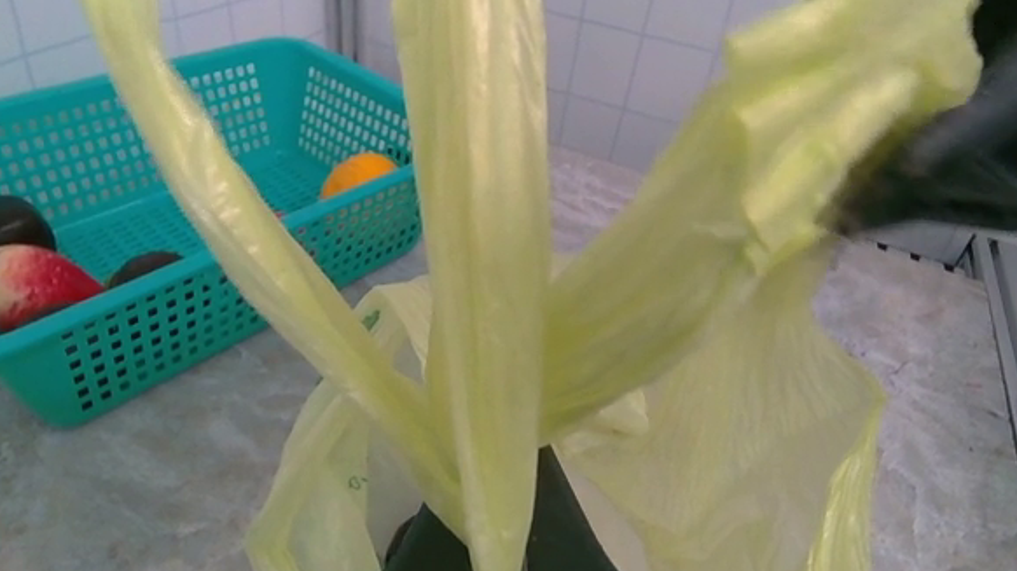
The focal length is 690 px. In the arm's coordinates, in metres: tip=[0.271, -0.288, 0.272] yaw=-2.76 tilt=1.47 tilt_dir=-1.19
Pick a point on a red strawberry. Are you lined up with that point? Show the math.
Red strawberry: at (23, 280)
Spot straight below the gripper: (498, 448)
Offset right in the image ~ -0.273 m
Offset up in the image ~ 0.264 m
Image right, in the arm's axes = (cos(yaw), sin(yaw)) = (cos(-2.76), sin(-2.76)) = (-0.928, -0.372)
Image up, in the arm's axes = (-sin(yaw), cos(yaw)) = (0.372, -0.928)
Move = offset right * image right + offset up * image up = -0.273 * (-0.928, -0.372) + 0.264 * (0.372, -0.928) = (0.352, -0.143) m
Target = tip + move = (0.271, -0.288) + (0.352, -0.143) = (0.623, -0.431) m
Length of the move = sqrt(0.352**2 + (-0.143)**2) = 0.380 m
Lined up (within 0.02 m)? 0.380 >= 0.02, so no
